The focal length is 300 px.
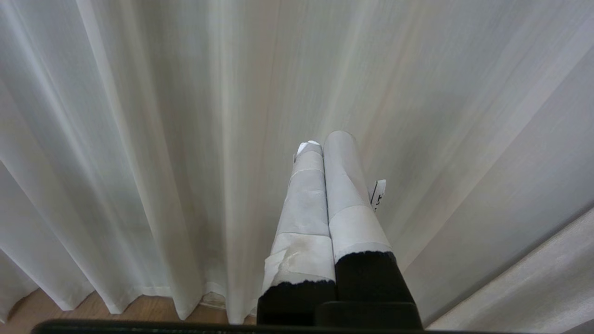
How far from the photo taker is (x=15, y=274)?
0.88 m

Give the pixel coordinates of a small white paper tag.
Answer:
(377, 194)
